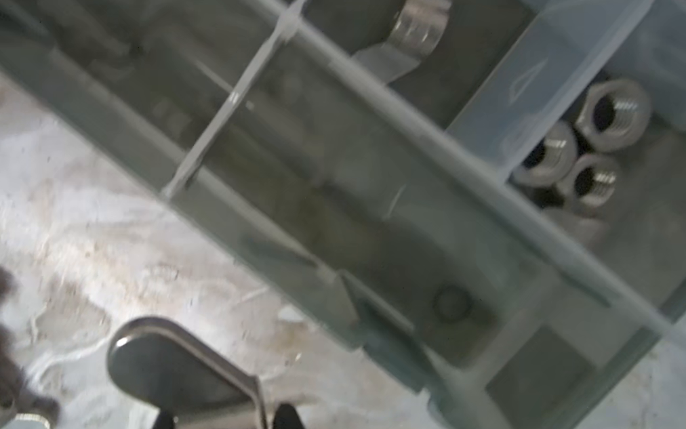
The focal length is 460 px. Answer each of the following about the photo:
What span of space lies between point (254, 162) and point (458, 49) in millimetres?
90

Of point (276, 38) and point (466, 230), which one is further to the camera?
point (466, 230)

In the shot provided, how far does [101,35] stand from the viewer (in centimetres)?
16.5

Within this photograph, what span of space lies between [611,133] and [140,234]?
0.188 meters

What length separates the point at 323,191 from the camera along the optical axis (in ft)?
0.643

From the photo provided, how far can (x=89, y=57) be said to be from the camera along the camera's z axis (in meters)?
0.166

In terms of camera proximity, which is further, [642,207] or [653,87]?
[642,207]

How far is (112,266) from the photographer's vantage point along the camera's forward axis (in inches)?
7.40

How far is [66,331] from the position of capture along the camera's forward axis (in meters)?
0.191

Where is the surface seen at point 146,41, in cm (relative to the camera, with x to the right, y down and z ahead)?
(-8.0, -6.6, 16.9)

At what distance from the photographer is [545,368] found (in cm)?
19.2

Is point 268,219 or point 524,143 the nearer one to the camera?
point 524,143

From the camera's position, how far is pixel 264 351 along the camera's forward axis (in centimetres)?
20.8

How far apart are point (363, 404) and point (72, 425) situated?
0.447 ft

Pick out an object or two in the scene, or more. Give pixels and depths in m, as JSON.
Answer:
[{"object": "wing nut", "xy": [185, 371], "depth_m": 0.088}]

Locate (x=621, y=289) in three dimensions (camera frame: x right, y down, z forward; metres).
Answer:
(0.074, 0.018, 0.154)

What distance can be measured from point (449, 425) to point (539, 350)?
4.8cm

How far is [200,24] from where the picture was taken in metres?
0.172
